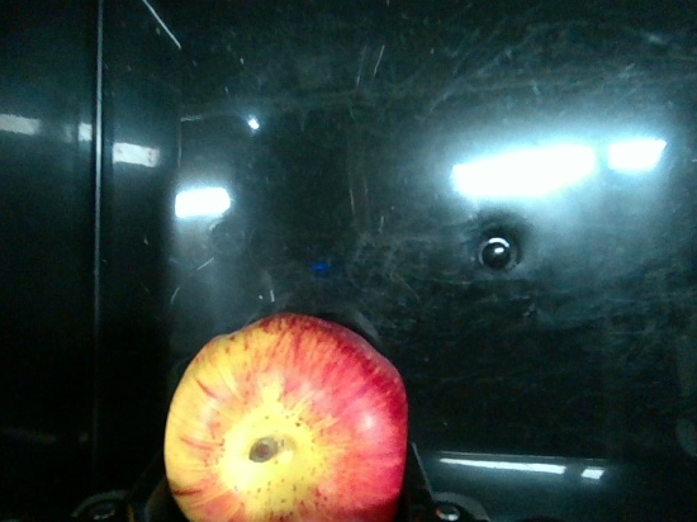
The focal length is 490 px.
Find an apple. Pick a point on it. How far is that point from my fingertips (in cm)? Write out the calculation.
Where the fingertips would meet: pixel (290, 487), depth ≈ 16.4 cm
Apple: pixel (287, 428), depth ≈ 12.1 cm
Forward = object depth - fingertip depth = 12.1 - 16.4 = -4.3 cm
Right of the fingertips ≈ 0.2 cm
Down from the fingertips ≈ -3.1 cm
Distance = sqrt(forward^2 + right^2 + down^2) = sqrt((-4.3)^2 + 0.2^2 + (-3.1)^2) = 5.3 cm
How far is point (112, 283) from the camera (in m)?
0.181
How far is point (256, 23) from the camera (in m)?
0.173
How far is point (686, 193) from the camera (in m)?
0.173
